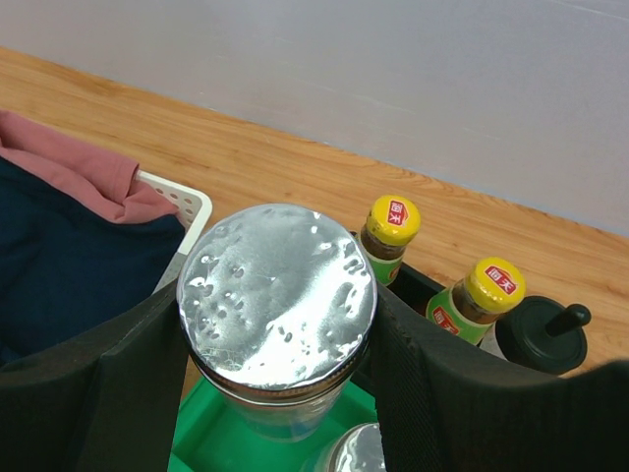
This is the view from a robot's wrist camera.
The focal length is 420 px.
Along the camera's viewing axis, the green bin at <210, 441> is 35cm out.
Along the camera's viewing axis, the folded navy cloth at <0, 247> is 35cm out.
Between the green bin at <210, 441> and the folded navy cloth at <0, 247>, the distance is 24cm.
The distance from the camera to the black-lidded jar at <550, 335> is 33cm.
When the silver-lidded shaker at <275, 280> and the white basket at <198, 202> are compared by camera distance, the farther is the white basket.
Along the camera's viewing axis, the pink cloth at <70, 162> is 38cm out.
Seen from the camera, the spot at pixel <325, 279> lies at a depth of 12cm.
